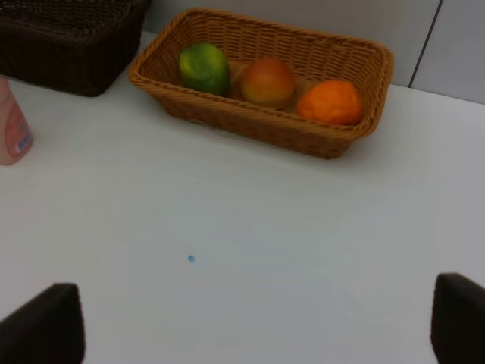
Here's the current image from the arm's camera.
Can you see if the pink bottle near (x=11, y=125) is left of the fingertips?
Yep

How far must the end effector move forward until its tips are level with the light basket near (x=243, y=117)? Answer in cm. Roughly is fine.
39 cm

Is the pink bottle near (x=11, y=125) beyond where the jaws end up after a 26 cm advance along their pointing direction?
Yep

